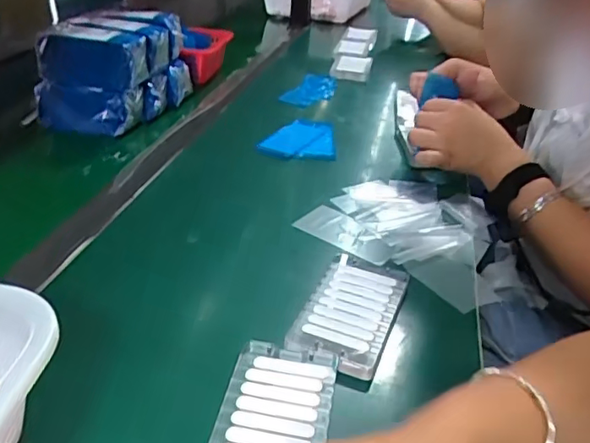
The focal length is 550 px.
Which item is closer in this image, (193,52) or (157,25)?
(157,25)

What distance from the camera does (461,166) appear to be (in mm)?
627

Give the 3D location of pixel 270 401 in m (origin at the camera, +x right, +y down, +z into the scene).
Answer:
(-0.016, 0.115, 0.352)

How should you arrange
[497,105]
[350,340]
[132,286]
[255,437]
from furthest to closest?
1. [497,105]
2. [132,286]
3. [350,340]
4. [255,437]

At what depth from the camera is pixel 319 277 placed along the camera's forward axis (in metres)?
0.470

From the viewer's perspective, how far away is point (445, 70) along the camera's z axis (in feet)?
2.301

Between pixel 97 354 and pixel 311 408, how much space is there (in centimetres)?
18.1

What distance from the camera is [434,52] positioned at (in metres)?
1.183

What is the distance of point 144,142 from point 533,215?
492 mm

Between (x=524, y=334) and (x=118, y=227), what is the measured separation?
0.436m

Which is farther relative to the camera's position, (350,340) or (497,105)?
(497,105)

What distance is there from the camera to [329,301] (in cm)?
43.9

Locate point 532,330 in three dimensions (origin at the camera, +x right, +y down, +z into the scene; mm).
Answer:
(259, 120, 604)

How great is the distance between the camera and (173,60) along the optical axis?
78.5cm

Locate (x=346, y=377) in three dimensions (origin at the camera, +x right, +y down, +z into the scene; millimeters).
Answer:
(36, 111, 392)

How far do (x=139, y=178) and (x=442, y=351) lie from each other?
0.366 metres

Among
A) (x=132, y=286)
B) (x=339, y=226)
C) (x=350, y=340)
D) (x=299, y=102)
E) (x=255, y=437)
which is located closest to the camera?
(x=255, y=437)

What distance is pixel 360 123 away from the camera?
2.610 ft

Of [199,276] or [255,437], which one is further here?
[199,276]

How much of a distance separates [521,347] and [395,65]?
2.360 ft

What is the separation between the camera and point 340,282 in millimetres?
460

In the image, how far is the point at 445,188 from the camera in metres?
0.626

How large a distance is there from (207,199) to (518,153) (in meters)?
0.358
